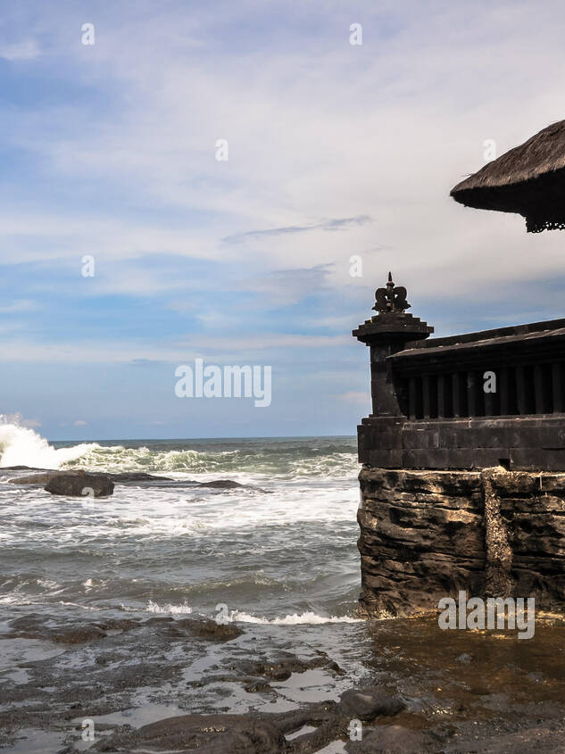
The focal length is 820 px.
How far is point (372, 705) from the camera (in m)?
4.820
